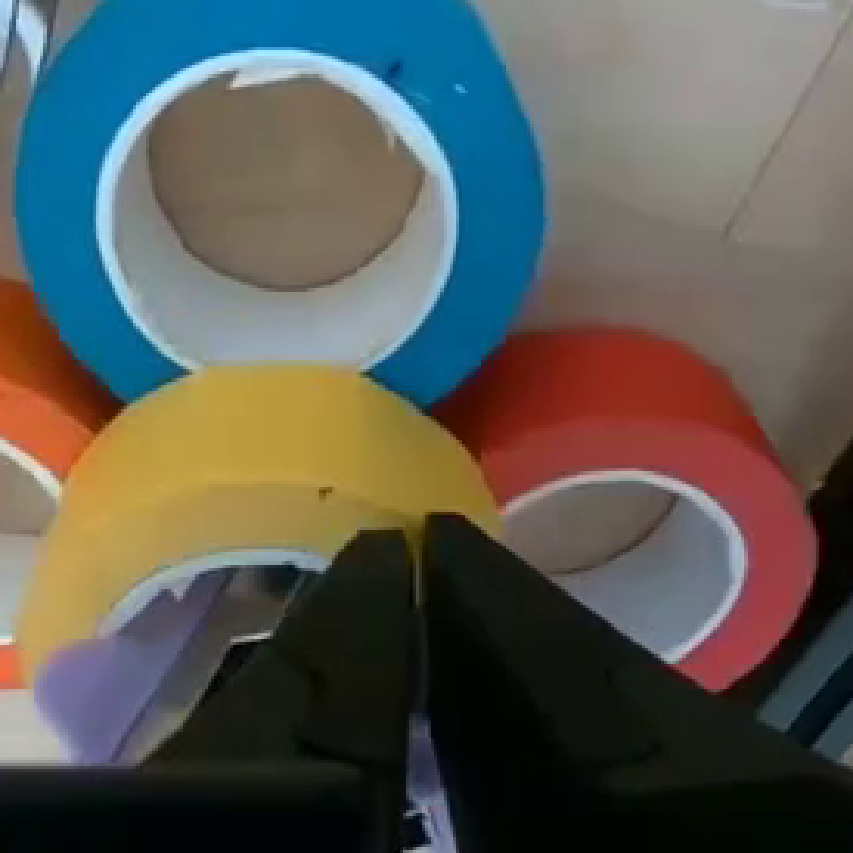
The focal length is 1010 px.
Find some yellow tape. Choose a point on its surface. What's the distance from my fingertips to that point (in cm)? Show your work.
Where the fingertips would meet: at (408, 558), depth: about 10.9 cm
Yellow tape: at (268, 457), depth: about 10.9 cm
Ahead = object depth - fingertip depth = 10.9 - 10.9 = 0.0 cm
Right of the fingertips: about -1.5 cm
Down from the fingertips: about -1.1 cm
Distance = sqrt(ahead^2 + right^2 + down^2) = sqrt(0.0^2 + (-1.5)^2 + (-1.1)^2) = 1.9 cm
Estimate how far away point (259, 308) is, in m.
0.138
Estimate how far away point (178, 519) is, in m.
0.108
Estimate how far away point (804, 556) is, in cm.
13.9
